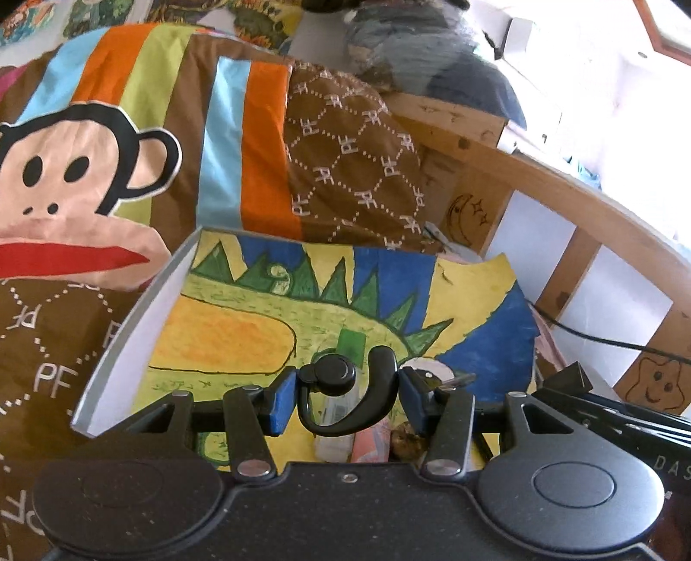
What's the as-the-crow-flies distance from pixel <619, 237> to pixel <489, 223>? In centimeters, please. A rough figure will do. Number only.
Answer: 25
What's the as-the-crow-flies distance from pixel <557, 332> to pixel <146, 131>? In centimeters, please. A rough figure will do. Number only.
Answer: 66
What's the as-the-crow-flies distance from pixel <194, 285> to pixel <109, 372>? In centimeters, please. A rough figure will do. Number only.
Answer: 14
